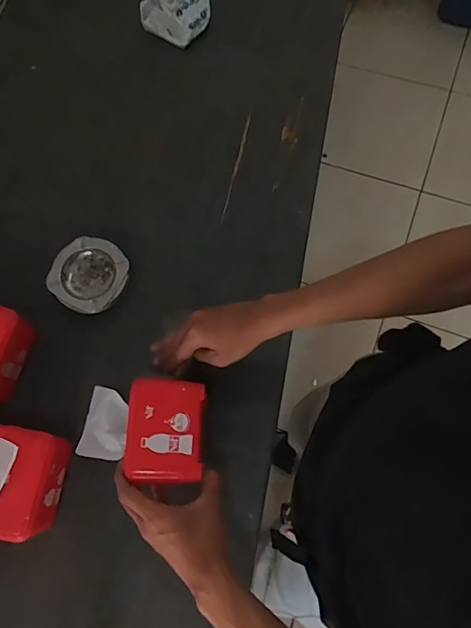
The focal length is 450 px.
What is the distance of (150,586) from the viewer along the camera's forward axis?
58.5cm

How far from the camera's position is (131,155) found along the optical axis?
87.6 centimetres

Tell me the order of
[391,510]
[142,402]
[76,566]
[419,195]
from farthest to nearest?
[419,195]
[76,566]
[142,402]
[391,510]

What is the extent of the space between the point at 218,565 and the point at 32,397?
38.9 centimetres

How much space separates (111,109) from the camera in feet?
2.920

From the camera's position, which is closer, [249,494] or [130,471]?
[130,471]

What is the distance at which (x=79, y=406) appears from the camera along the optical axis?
2.263 feet

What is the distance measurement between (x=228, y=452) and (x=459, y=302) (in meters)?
0.363

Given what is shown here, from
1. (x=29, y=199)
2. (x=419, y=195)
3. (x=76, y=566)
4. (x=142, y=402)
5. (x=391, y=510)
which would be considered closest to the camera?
(x=391, y=510)

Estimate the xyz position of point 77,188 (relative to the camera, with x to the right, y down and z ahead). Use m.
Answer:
(-0.310, -0.245, 0.863)

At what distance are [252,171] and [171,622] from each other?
0.681m

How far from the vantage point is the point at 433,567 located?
10.71 inches

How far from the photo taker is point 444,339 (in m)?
0.474

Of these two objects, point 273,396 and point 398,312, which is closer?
point 398,312

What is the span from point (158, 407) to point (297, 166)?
1.603 ft

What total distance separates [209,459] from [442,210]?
4.456 ft

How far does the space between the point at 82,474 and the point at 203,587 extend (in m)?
0.273

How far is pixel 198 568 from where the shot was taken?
46.9 centimetres

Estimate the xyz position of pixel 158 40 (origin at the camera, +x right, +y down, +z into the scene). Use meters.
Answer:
(-0.155, -0.547, 0.887)

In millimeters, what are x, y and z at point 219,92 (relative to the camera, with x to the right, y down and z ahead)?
(-32, -428, 863)

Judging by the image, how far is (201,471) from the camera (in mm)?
532

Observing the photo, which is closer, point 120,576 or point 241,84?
point 120,576

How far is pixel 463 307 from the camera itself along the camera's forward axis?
0.457 m
